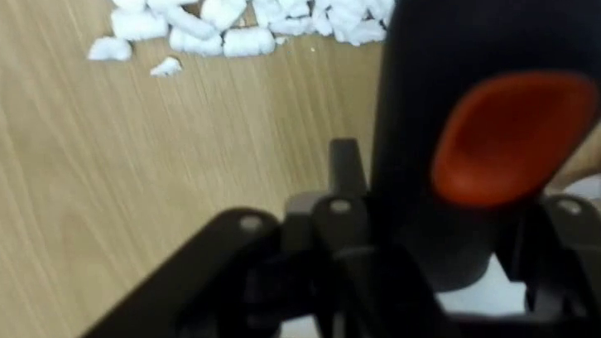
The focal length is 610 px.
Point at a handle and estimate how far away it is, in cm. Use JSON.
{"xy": [519, 37], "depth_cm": 8.0}
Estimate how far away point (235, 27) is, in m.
0.358
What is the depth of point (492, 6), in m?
0.080
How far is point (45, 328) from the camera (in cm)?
47.3
